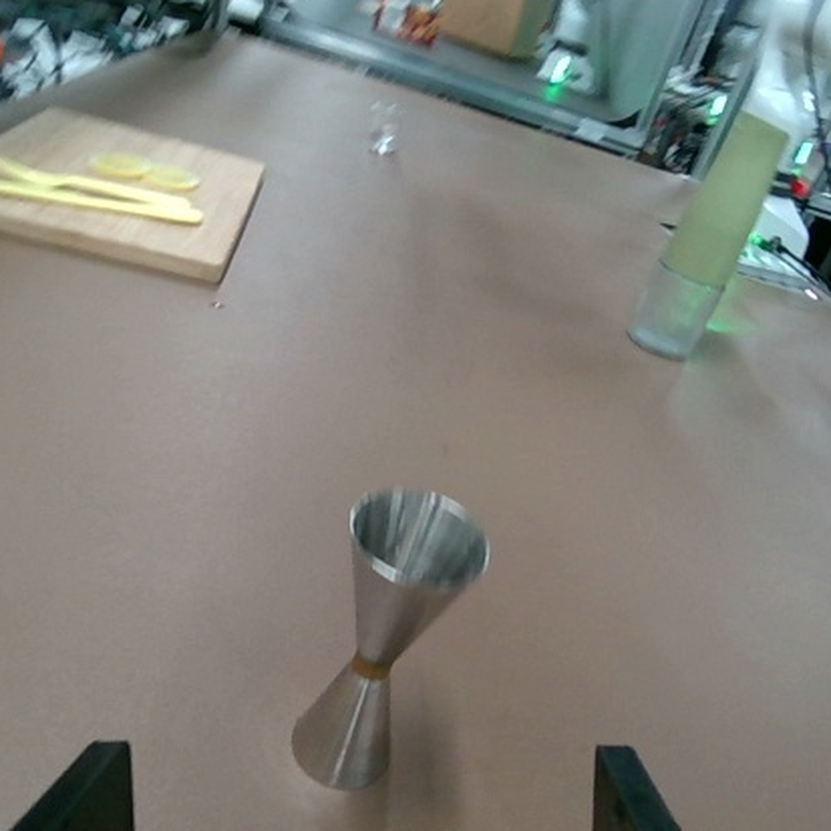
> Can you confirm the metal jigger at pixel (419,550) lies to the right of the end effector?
yes
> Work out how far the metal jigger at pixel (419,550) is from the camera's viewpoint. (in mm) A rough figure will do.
267 millimeters.
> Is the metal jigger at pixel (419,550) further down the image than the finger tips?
No.
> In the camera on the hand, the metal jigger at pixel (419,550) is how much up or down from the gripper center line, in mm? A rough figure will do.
Just 23 millimeters up.
